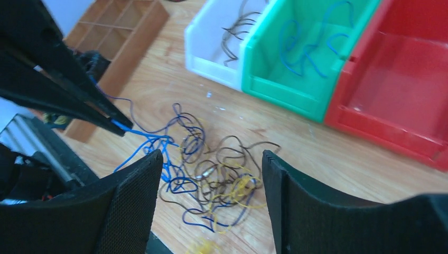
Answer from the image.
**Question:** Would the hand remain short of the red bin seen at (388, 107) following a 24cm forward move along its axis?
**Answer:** No

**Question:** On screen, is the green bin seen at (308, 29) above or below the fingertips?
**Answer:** The green bin seen at (308, 29) appears above the fingertips in the photo.

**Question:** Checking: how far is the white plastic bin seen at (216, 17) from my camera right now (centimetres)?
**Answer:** Roughly 38.7cm from the viewpoint.

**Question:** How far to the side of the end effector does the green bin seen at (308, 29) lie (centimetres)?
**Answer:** I'd say 14.5cm right.

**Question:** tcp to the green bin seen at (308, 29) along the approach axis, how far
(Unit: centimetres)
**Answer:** Roughly 27.3cm.

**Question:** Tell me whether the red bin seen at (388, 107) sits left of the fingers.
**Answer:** No

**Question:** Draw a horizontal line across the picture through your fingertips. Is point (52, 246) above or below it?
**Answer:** In the picture, point (52, 246) is below the fingertips.

